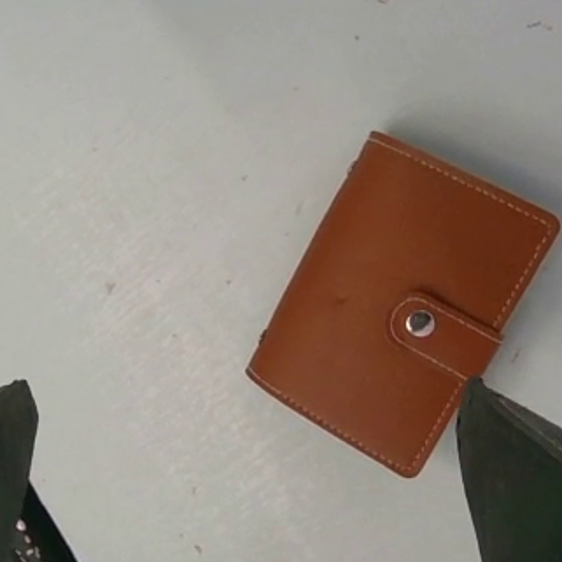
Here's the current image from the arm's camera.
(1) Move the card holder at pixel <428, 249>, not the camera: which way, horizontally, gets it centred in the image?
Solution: Left
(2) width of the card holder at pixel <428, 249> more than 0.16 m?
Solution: Nope
